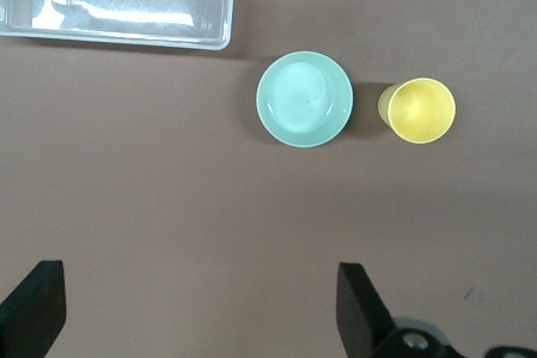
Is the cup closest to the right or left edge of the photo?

right

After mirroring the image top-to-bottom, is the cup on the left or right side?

right

